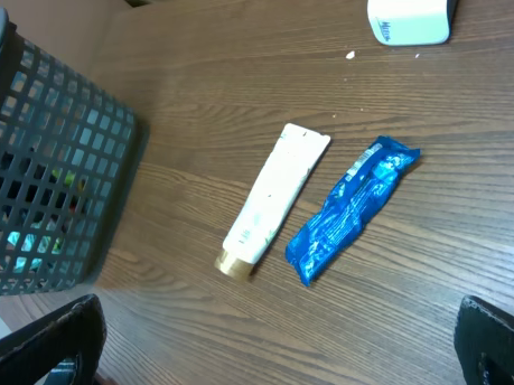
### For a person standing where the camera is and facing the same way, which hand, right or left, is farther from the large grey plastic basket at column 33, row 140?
Right

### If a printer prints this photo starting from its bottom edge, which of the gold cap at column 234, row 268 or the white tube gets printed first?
The gold cap

